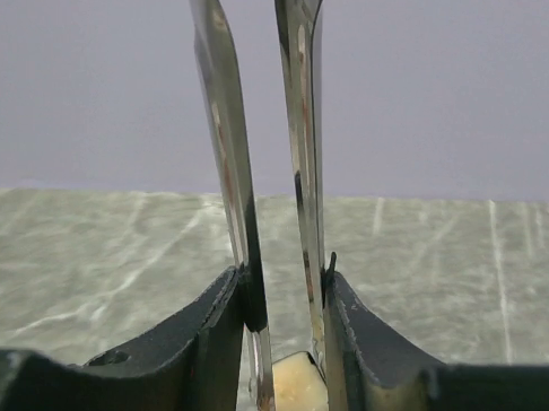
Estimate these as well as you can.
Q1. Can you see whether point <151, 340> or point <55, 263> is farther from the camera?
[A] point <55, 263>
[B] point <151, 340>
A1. A

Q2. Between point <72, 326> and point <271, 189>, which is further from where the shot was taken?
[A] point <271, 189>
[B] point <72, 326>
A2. A

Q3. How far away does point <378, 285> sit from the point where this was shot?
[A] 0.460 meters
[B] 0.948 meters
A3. A

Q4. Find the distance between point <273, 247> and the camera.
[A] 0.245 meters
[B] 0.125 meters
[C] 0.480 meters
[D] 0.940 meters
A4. C

